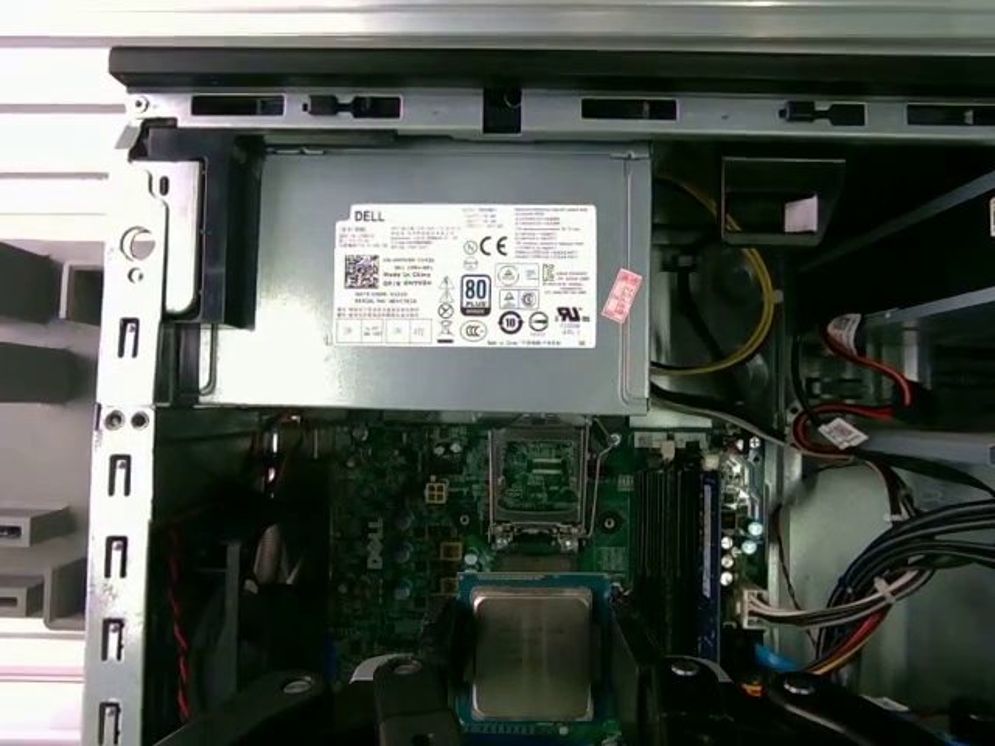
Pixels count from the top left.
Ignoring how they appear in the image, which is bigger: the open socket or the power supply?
power supply
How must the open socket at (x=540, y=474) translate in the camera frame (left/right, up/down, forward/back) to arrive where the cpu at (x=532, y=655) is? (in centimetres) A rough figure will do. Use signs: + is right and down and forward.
[-1, 2, -17]
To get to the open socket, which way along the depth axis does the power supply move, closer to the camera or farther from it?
farther
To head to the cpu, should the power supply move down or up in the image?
down
